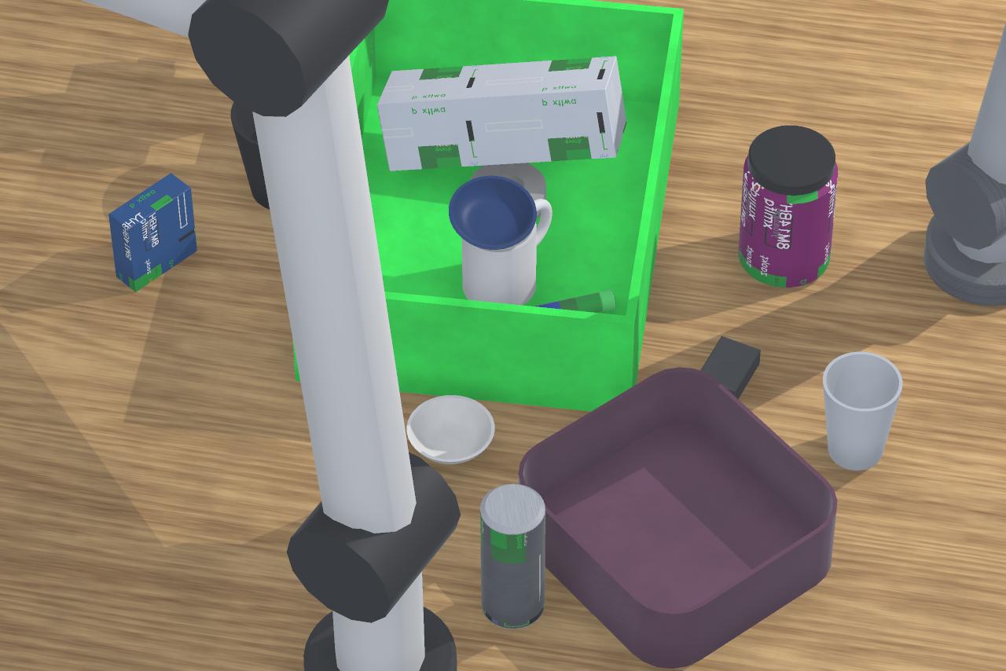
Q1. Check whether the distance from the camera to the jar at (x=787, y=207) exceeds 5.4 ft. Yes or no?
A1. Yes.

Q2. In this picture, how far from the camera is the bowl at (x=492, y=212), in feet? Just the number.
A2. 10.5

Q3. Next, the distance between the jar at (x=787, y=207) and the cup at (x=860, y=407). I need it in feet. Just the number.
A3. 0.6

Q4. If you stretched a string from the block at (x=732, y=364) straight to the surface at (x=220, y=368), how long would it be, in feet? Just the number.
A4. 1.5

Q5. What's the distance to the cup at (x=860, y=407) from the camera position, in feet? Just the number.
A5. 10.2

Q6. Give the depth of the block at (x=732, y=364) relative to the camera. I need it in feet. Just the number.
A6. 10.4

